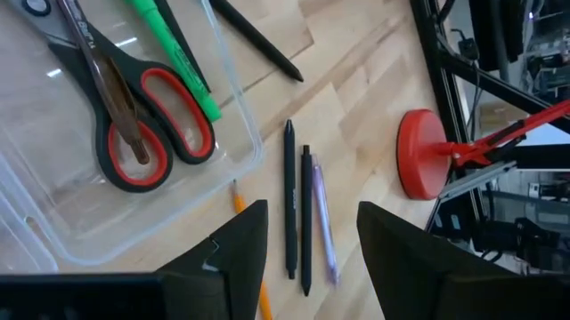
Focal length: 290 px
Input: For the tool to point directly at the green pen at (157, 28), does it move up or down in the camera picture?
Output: up
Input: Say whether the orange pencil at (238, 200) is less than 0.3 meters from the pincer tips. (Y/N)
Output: Y
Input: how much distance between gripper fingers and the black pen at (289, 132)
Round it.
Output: 0.17 meters
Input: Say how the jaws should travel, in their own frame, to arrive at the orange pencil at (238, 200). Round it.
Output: left by 0.05 meters, down by 0.05 meters and forward by 0.11 meters
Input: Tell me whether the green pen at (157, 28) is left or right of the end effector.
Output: left
